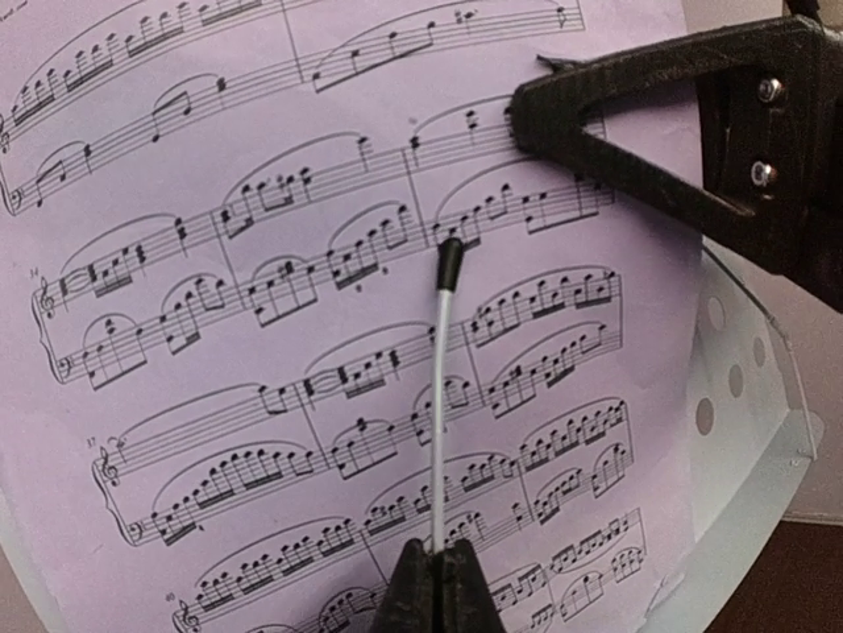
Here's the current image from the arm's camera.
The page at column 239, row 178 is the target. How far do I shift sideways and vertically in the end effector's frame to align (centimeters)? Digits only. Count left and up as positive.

[4.2, 8.1]

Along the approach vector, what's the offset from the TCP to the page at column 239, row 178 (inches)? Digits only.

1.0

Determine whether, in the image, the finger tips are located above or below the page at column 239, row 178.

below

